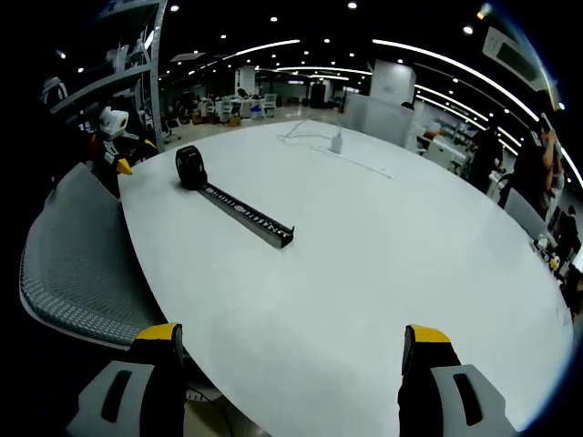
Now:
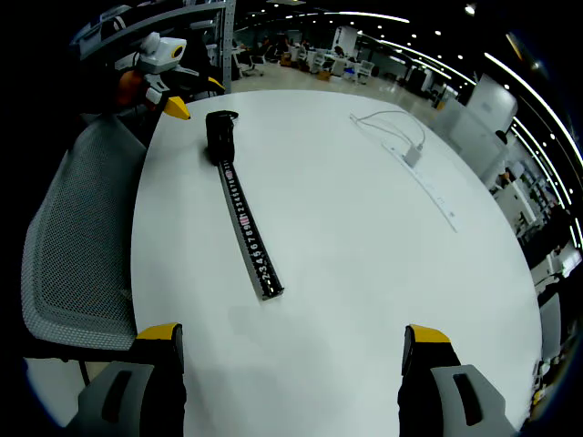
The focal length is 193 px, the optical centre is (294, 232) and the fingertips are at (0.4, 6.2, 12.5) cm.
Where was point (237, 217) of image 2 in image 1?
[232, 208]
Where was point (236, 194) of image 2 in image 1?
[223, 197]
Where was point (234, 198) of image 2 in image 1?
[223, 200]
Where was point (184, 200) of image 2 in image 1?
[178, 216]
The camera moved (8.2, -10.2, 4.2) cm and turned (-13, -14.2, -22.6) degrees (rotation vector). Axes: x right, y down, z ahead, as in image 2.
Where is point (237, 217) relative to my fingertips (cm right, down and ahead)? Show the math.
Same point in image 1: (232, 208)
Lens distortion: small
With the camera's turn undone = (232, 208) rotated by (13, 14.2, 22.6) degrees = (301, 151)
Parallax in y = 151 − 217 = -66 px
Pixels from centre = 151 − 232 = -81 px
Depth = (focal length × move down − pixels from centre × move ahead) ÷ parallax = (193 × (-10.2) − (-81) × 4.2) ÷ (-66) = (-1968.6 − (-340.2)) ÷ (-66) = -1628.4 ÷ (-66) = 24.7 cm
Right of the camera ≈ -7.5 cm
Down from the camera ≈ -2.0 cm
Offset = (right, down, depth) − fingertips = (-7.5, -2.0, 24.7) − (0.4, 6.2, 12.5) = (-7.9, -8.2, 12.2) cm
Between the fingers? no
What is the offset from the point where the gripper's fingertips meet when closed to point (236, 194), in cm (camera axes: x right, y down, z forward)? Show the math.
Same point in image 1: (223, 197)
Lens distortion: small
With the camera's turn undone = (223, 197) rotated by (13, 14.2, 22.6) degrees = (297, 136)
Parallax in x = 297 − 236 = 61 px
Pixels from centre = 297 − 294 = 3 px
Depth = (focal length × move right − pixels from centre × move ahead) ÷ parallax = (193 × 8.2 − 3 × 4.2) ÷ 61 = (1582.6 − 12.6) ÷ 61 = 1570 ÷ 61 = 25.7 cm
Right of the camera ≈ -8.0 cm
Down from the camera ≈ -5.3 cm
Offset = (right, down, depth) − fingertips = (-8.0, -5.3, 25.7) − (0.4, 6.2, 12.5) = (-8.4, -11.5, 13.2) cm
Between the fingers? no
